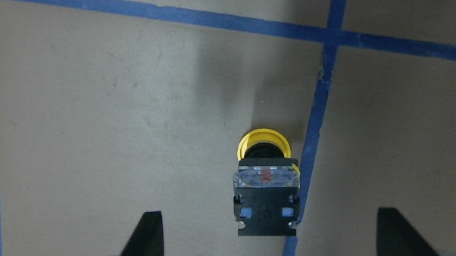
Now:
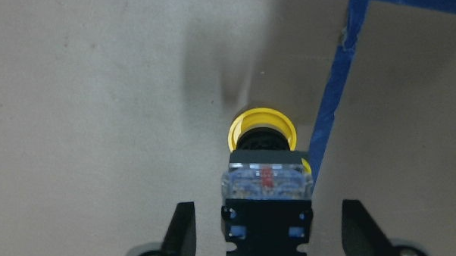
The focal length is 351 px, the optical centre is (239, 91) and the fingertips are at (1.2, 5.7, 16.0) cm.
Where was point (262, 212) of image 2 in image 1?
[261, 196]
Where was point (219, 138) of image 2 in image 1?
[230, 153]
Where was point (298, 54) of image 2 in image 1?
[288, 87]
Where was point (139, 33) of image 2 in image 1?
[169, 75]
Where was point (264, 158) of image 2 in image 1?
[264, 162]
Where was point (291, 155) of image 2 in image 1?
[284, 160]
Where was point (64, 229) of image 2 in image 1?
[105, 234]
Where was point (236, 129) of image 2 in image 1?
[244, 145]
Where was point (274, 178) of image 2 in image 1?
[271, 175]
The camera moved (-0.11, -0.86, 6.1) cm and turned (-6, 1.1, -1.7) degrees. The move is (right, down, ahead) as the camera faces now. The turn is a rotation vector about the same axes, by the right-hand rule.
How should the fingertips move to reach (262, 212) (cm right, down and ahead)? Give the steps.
Match in image 1: (261, 196)
Lens distortion: small
Without the rotation = (261, 196) rotated by (6, -1.1, 1.7) degrees = (251, 157)
Disparity in y = 157 - 212 = -55 px
Pixels from centre = 157 - 91 = 66 px
Depth = (focal length * move down - pixels from centre * move ahead) / disparity = (351 * (-0.86) - 66 * 6.1) / (-55) = (-301.86 - 402.6) / (-55) = -704.46 / (-55) = 12.8 cm
Right of the camera = (x - centre x) * depth / focal length = (262 - 239) * 12.8 / 351 = 0.8 cm
Down from the camera = (y - centre y) * depth / focal length = (212 - 91) * 12.8 / 351 = 4.4 cm
From the fingertips = (right, down, depth) - fingertips = (0.8, 4.4, 12.8) - (1.2, 5.7, 16.0) = (-0.4, -1.3, -3.2) cm
Between the fingers? maybe
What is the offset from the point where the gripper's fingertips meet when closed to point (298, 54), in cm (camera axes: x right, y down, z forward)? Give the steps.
Match in image 1: (288, 87)
Lens distortion: small
Without the rotation = (288, 87) rotated by (6, -1.1, 1.7) degrees = (282, 51)
Disparity in x = 282 - 298 = -16 px
Pixels from centre = 282 - 239 = 43 px
Depth = (focal length * move right - pixels from centre * move ahead) / disparity = (351 * (-0.11) - 43 * 6.1) / (-16) = (-38.61 - 262.3) / (-16) = -300.91 / (-16) = 18.8 cm
Right of the camera = (x - centre x) * depth / focal length = (298 - 239) * 18.8 / 351 = 3.2 cm
Down from the camera = (y - centre y) * depth / focal length = (54 - 91) * 18.8 / 351 = -2.0 cm
From the fingertips = (right, down, depth) - fingertips = (3.2, -2.0, 18.8) - (1.2, 5.7, 16.0) = (2.0, -7.7, 2.8) cm
Between the fingers? no
